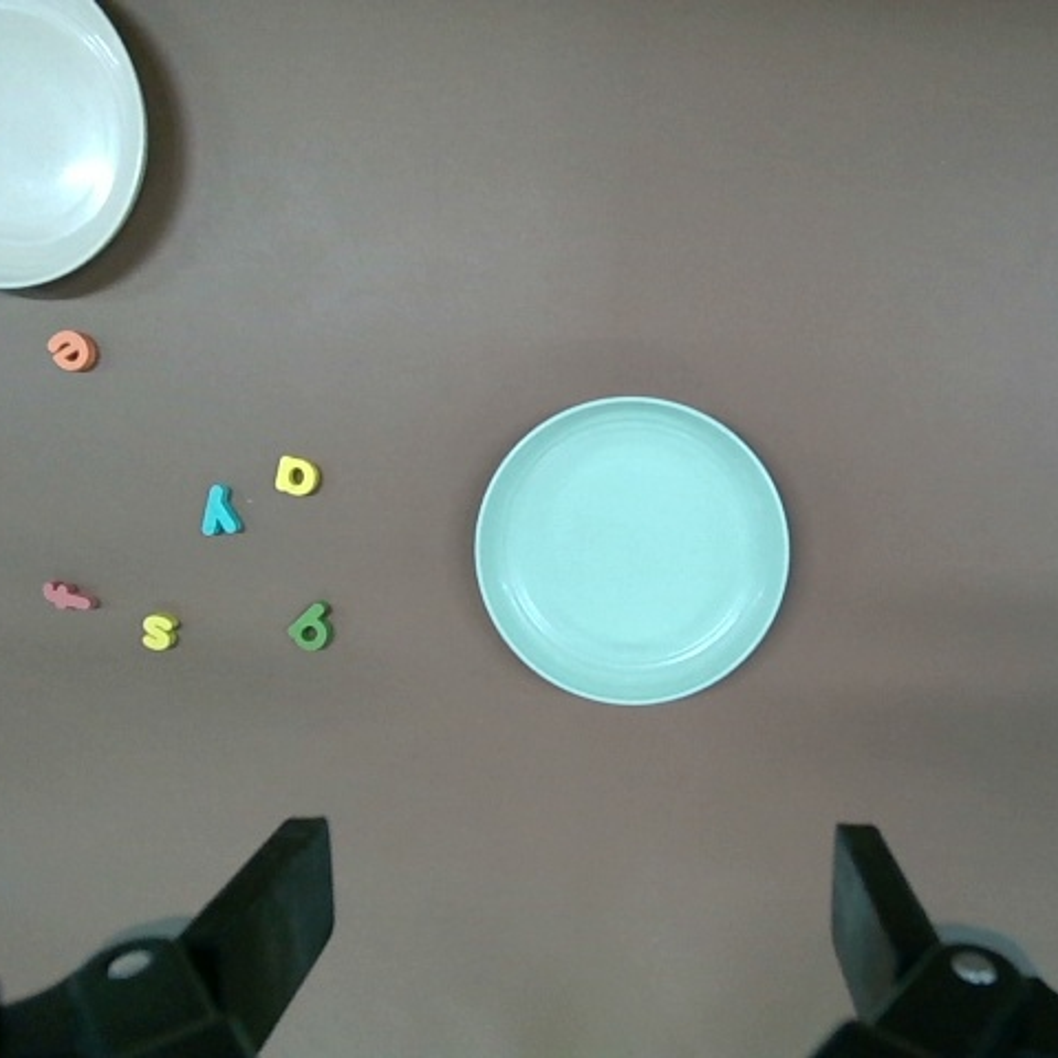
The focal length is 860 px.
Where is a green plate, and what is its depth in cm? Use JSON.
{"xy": [633, 552], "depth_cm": 56.1}
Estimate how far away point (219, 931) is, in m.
0.113
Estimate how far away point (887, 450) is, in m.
0.548
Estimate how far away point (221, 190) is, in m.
0.540
